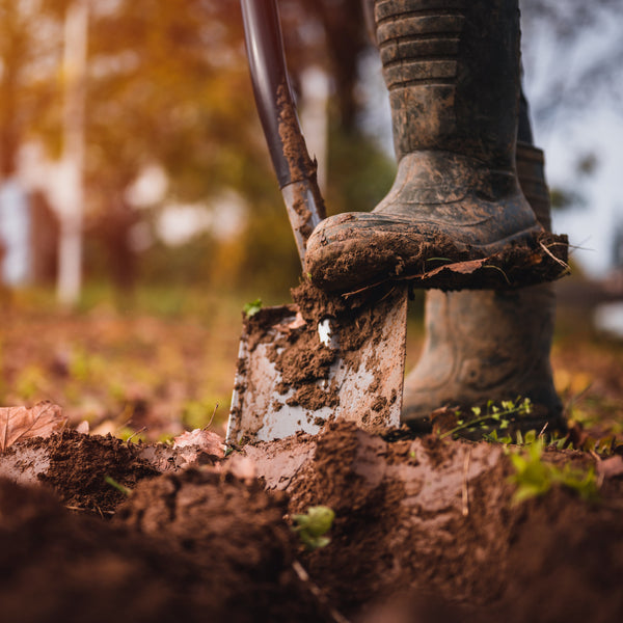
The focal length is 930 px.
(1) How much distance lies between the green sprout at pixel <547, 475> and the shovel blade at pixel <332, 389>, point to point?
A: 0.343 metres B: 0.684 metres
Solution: A
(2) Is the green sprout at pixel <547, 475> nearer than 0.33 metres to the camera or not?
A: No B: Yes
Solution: A
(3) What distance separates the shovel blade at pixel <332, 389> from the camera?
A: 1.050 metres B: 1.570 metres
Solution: A
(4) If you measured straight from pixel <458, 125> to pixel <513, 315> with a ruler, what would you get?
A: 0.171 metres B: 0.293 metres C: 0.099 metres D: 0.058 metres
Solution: B
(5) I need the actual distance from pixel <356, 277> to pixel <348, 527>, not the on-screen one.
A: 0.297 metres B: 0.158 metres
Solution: A
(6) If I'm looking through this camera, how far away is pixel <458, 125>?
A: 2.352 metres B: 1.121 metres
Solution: B
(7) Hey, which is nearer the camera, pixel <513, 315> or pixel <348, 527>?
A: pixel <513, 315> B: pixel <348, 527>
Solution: B
